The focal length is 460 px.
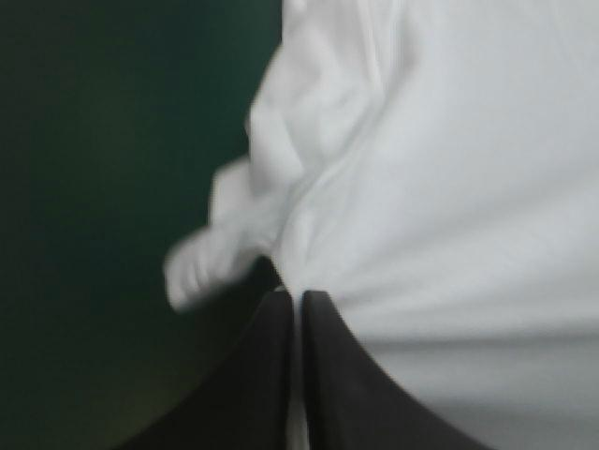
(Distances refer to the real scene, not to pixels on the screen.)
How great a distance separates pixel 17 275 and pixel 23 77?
0.123m

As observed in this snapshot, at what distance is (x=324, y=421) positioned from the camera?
67mm

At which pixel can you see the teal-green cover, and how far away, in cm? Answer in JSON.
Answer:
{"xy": [94, 188], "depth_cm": 27.7}

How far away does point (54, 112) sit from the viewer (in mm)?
287

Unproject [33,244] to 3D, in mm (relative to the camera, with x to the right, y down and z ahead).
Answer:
(-154, 25, 275)

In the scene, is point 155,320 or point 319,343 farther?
point 155,320

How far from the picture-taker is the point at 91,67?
289 mm

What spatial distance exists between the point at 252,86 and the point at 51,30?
0.453ft

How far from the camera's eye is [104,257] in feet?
0.884

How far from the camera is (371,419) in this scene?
0.065m

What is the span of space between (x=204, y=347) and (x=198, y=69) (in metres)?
0.163

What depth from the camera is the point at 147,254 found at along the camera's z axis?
267 mm

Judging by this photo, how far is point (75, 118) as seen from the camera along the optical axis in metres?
0.285

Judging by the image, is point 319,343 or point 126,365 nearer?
point 319,343

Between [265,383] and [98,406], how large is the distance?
220 millimetres

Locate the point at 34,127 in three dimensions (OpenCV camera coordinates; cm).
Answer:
(-16.0, -4.5, 28.7)

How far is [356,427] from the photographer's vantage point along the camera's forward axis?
6.3 centimetres
